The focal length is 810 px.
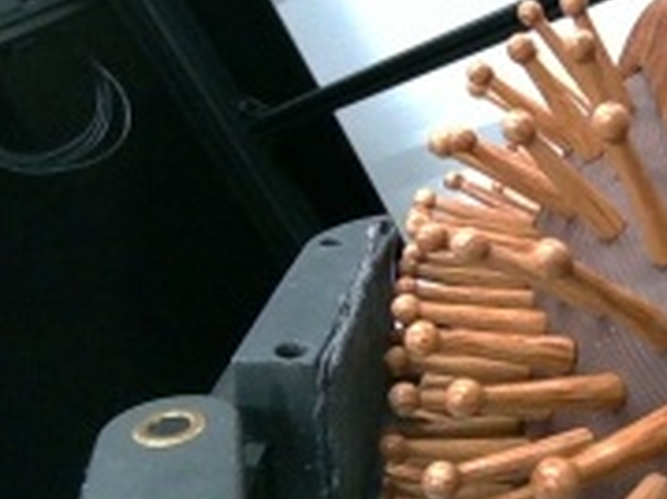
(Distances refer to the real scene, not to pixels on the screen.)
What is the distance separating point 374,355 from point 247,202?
1.45 meters

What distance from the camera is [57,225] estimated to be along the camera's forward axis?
141.3 cm

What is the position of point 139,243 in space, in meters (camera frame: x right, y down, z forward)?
(-0.315, -0.010, 1.474)

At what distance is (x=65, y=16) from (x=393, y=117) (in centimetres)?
58.5

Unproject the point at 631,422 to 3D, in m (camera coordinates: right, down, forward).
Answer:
(0.032, 0.019, 0.083)

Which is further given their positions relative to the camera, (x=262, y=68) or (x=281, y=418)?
(x=262, y=68)

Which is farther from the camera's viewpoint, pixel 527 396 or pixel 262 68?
pixel 262 68

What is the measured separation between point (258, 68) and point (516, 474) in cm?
138.9

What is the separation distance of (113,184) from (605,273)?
4.681 feet

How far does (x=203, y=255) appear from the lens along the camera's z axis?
1.53 meters

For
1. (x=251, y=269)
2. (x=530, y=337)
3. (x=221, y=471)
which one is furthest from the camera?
(x=251, y=269)

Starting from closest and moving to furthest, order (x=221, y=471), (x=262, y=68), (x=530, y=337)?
(x=221, y=471), (x=530, y=337), (x=262, y=68)

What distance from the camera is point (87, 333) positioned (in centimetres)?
141.7

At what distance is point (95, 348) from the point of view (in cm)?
142.2

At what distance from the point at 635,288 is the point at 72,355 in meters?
1.39

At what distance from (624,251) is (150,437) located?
0.05m

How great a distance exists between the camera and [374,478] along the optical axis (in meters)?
0.09

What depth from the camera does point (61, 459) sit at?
1377 millimetres

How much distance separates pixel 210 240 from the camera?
1.53 m

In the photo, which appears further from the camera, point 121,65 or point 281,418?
point 121,65

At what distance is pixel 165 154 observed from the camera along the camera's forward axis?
1.50 meters

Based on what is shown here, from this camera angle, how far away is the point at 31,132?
1410 millimetres

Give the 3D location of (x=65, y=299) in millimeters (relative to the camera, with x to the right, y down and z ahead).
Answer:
(-411, 79, 1404)
